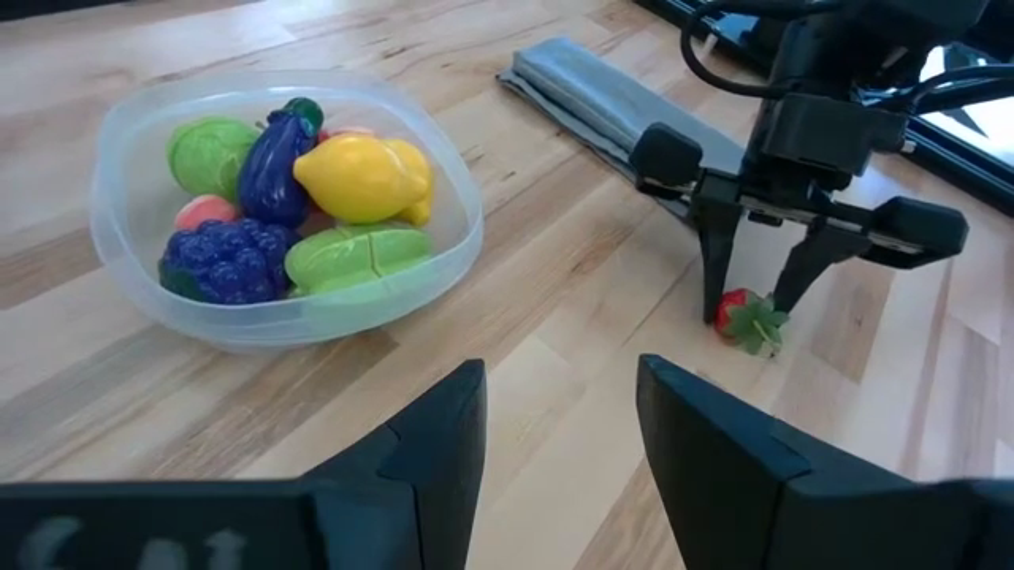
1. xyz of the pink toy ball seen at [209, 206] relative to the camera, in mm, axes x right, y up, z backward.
(-144, 40, -243)
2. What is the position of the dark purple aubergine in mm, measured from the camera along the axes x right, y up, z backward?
(-114, 45, -245)
